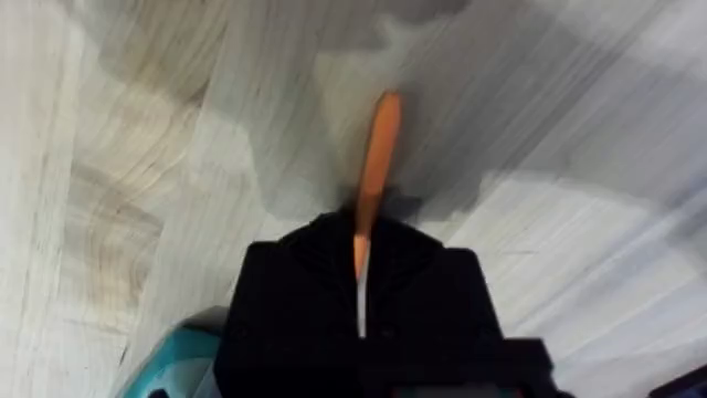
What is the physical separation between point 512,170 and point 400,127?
0.058m

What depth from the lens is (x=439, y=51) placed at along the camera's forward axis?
0.499 feet

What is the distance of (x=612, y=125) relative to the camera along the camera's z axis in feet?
0.567

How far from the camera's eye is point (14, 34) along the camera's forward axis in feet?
0.485

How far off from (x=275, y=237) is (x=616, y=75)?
0.170m

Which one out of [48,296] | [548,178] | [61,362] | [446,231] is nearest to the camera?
[548,178]

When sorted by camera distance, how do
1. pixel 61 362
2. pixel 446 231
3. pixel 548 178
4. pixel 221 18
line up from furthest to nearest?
1. pixel 61 362
2. pixel 446 231
3. pixel 548 178
4. pixel 221 18

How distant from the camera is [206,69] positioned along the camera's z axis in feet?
0.513

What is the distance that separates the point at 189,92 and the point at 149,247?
0.330ft

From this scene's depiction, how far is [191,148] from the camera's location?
17.9cm

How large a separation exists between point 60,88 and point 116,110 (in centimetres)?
2.1

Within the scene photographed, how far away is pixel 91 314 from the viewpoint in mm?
258

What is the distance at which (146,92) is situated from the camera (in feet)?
0.532

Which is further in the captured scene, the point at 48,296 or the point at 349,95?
the point at 48,296

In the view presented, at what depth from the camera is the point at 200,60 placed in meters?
0.154

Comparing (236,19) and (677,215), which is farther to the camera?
(677,215)

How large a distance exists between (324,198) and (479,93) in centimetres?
8.6

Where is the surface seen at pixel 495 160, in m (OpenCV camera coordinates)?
(0.062, -0.015, 0.184)

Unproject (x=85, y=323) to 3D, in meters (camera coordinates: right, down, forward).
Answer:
(-0.179, 0.086, 0.265)

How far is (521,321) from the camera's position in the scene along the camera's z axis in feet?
0.868

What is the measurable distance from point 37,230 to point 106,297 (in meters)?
0.059

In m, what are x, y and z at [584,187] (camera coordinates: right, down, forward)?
(0.109, -0.003, 0.194)

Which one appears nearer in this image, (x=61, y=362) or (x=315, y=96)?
(x=315, y=96)
